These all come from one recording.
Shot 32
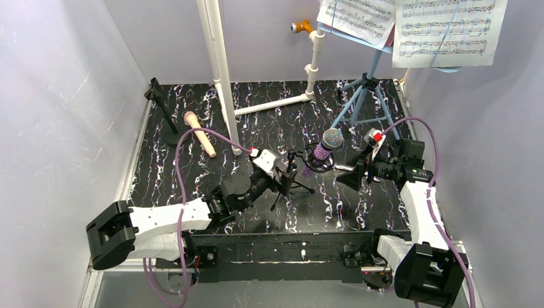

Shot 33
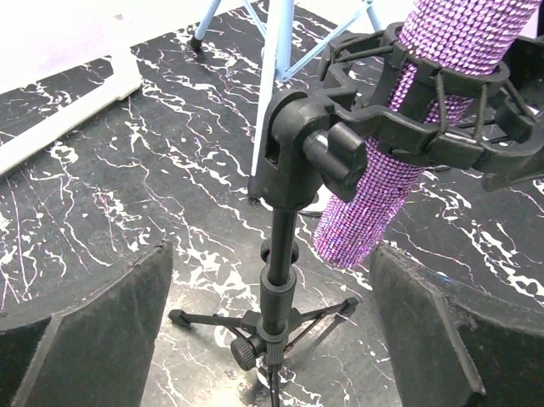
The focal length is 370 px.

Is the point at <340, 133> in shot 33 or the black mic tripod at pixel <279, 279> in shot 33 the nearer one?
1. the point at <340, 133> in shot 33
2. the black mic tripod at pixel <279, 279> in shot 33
1

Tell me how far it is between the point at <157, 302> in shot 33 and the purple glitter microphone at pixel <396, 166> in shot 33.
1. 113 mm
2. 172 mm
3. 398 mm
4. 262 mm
1

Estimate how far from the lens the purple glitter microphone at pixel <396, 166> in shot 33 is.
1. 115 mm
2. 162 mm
2

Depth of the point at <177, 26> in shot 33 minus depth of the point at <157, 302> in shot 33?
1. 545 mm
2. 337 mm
1

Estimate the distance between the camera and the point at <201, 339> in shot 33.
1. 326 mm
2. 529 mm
1

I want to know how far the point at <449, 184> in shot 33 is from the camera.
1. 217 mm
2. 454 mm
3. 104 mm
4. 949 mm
2

